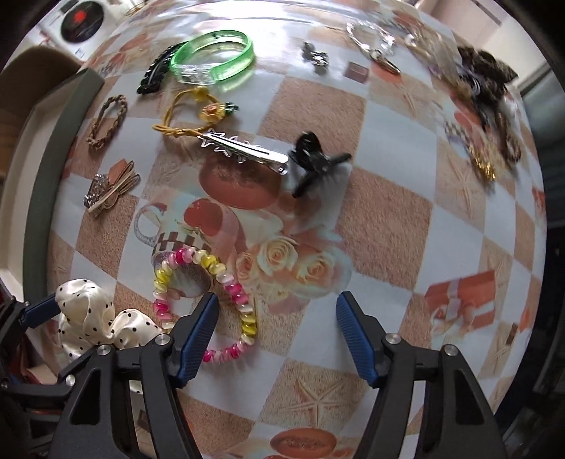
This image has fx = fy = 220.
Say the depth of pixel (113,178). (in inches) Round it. 5 inches
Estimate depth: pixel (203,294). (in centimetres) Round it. 12 centimetres
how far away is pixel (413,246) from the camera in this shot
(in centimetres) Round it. 12 centimetres
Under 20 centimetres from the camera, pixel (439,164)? yes
